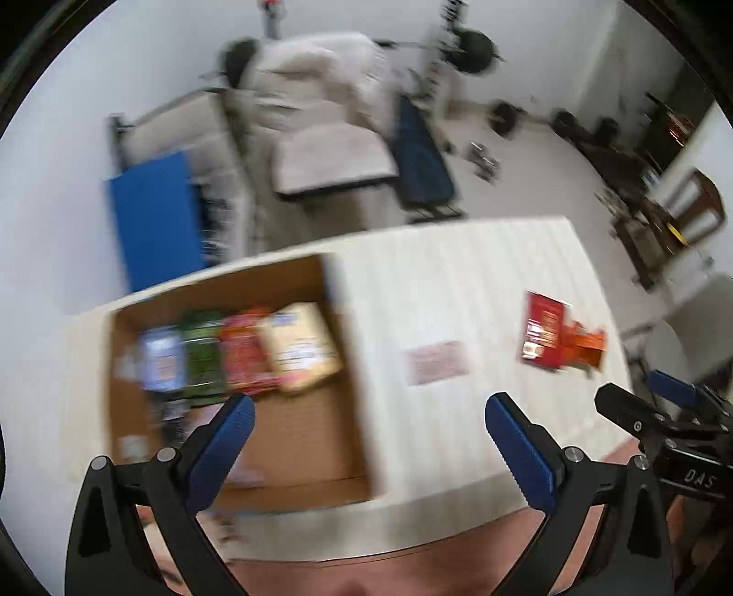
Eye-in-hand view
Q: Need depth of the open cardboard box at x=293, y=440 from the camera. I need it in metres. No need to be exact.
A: 0.31 metres
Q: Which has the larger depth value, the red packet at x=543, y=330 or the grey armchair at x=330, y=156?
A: the grey armchair
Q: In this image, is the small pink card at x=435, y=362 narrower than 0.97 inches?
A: nope
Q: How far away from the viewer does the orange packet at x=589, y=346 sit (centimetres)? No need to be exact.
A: 32 centimetres
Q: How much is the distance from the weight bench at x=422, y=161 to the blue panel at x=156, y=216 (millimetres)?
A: 1189 millimetres
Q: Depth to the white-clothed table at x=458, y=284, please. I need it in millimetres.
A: 394 millimetres
